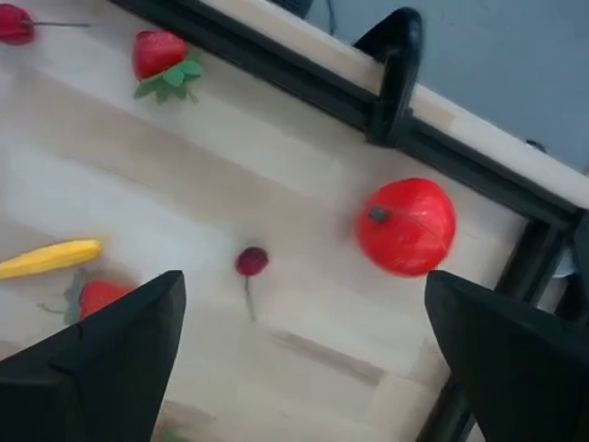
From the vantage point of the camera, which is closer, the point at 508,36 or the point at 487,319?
the point at 487,319

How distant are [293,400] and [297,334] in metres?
0.049

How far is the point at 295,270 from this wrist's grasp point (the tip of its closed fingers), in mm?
158

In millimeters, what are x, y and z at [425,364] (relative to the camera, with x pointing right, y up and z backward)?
(94, -103, -293)

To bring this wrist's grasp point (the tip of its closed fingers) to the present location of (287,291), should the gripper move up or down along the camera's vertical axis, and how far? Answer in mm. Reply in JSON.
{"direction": "down", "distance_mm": 29}

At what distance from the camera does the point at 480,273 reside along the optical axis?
0.290 meters

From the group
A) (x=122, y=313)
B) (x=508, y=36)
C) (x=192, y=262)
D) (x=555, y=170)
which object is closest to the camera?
(x=122, y=313)

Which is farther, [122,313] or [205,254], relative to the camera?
[205,254]

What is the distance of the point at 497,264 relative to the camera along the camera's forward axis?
0.291 metres

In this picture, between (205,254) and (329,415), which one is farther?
(329,415)

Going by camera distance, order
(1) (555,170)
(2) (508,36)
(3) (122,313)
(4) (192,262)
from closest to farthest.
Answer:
(3) (122,313), (4) (192,262), (1) (555,170), (2) (508,36)

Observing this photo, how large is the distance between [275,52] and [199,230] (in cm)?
11.6

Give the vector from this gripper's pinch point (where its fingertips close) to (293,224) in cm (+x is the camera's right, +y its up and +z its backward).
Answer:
(-0.7, 1.6, -15.3)

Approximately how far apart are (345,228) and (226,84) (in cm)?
11.9

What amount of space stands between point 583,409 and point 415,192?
0.570ft

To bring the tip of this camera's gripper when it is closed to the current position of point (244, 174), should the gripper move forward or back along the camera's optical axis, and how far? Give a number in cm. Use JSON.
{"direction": "forward", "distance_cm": 14.3}

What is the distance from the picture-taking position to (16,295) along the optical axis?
239 mm

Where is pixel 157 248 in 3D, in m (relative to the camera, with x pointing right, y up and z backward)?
(-0.086, -0.017, -0.250)

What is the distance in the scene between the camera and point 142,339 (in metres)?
0.074

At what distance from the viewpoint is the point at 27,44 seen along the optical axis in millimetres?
221

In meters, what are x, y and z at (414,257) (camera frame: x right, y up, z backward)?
(0.066, -0.020, -0.226)

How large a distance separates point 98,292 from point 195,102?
12.6 centimetres

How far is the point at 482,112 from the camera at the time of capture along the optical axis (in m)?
1.161

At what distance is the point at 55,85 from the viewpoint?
0.227 metres

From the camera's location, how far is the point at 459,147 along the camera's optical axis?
25.4 cm

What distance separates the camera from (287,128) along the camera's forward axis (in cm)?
25.3

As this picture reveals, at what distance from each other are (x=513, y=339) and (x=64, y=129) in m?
0.247
